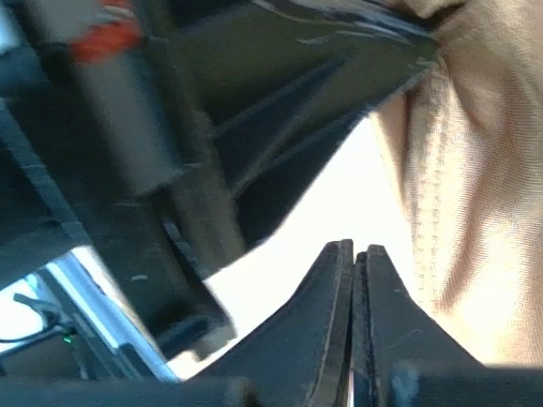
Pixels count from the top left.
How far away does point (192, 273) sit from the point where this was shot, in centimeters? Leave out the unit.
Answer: 14.3
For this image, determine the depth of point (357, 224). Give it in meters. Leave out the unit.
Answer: 0.249
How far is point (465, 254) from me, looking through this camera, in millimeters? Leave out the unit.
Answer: 193
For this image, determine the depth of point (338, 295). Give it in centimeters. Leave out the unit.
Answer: 11.1
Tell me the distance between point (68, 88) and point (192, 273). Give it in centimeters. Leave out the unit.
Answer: 5.4
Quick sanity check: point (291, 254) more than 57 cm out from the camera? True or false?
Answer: False.
